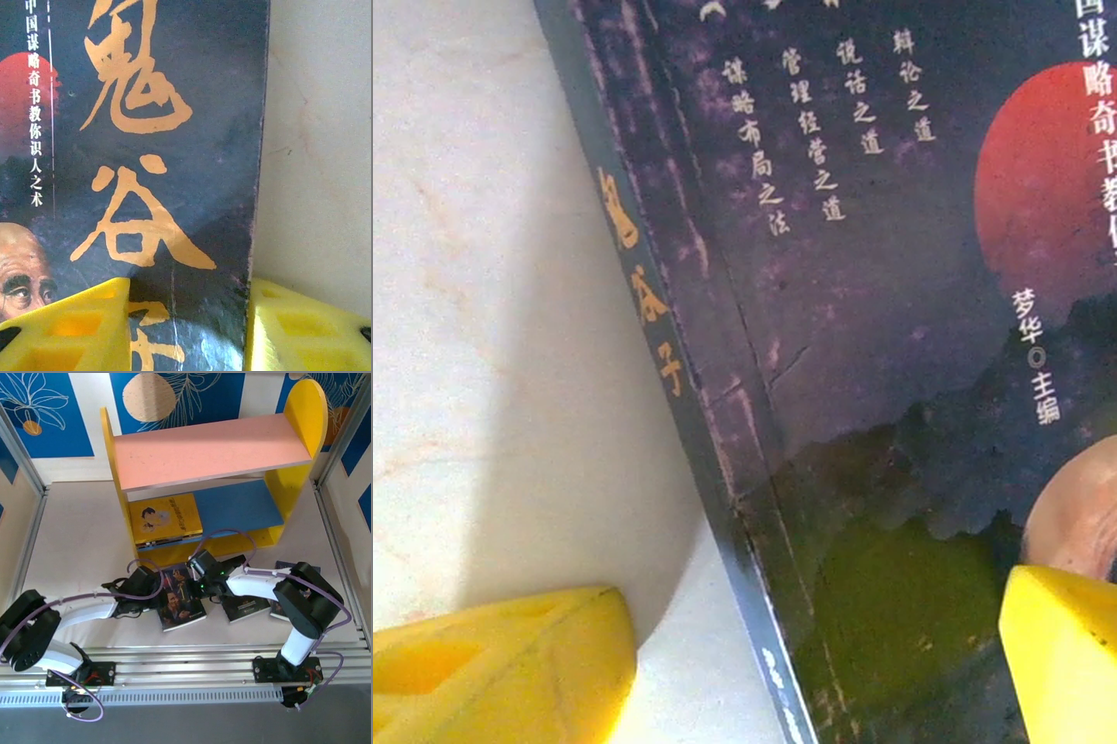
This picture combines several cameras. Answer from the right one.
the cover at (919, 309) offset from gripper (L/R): 0.015 m to the right
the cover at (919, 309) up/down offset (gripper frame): 0.044 m up
